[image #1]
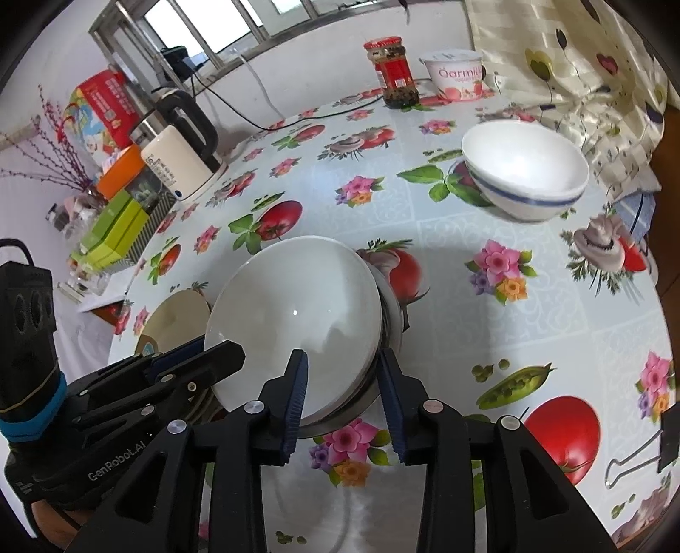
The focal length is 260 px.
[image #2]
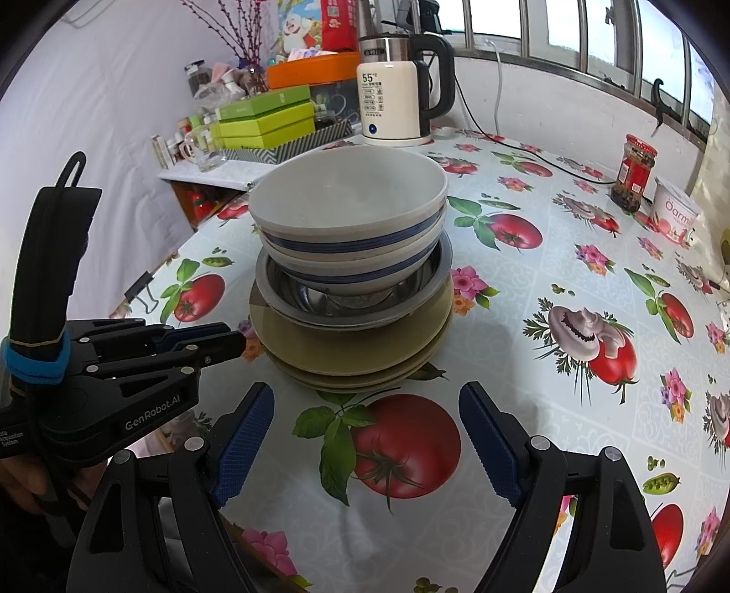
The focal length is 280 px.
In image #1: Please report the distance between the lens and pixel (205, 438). It's about 6.3 cm away.
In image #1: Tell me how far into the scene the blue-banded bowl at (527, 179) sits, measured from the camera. That's 18.5 cm.
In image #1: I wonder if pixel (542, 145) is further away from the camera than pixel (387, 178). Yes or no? No
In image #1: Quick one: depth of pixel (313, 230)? About 27.4 cm.
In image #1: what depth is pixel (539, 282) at Approximately 15.3 cm.
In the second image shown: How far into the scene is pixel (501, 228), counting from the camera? 27.8 cm.
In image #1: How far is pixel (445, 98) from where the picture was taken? Pixel (445, 98) sits about 34.4 cm away.
